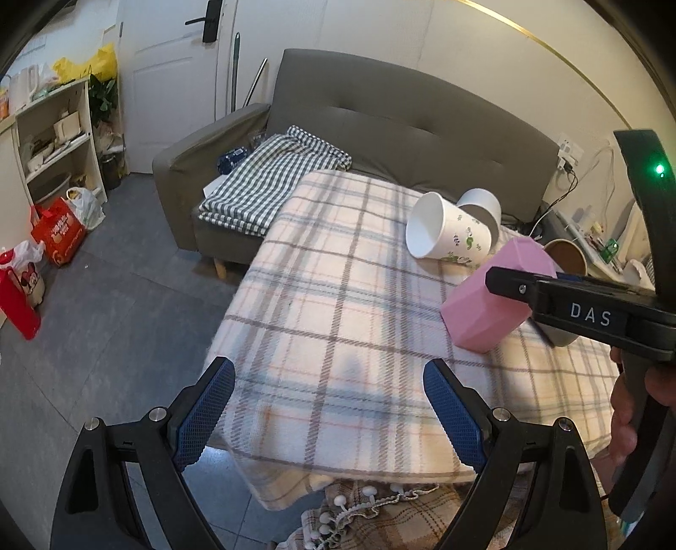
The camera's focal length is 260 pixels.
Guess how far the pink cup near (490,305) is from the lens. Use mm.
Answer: approx. 166 mm
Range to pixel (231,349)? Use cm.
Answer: approx. 16.5 cm
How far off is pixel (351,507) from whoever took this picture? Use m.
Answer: approx. 0.159 m
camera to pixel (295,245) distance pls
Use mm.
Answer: approx. 245 mm
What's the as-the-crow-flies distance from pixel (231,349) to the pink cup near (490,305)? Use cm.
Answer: approx. 18.8 cm
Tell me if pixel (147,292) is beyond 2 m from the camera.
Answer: no
